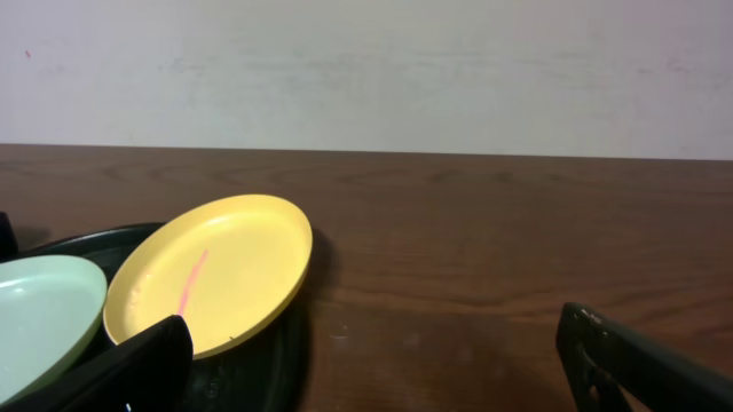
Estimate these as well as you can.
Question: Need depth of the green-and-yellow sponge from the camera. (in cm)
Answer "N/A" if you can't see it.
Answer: N/A

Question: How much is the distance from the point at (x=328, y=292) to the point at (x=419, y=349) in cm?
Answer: 9.9 centimetres

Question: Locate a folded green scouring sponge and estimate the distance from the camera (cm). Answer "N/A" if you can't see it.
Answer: N/A

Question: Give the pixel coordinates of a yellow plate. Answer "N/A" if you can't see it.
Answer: (x=218, y=271)

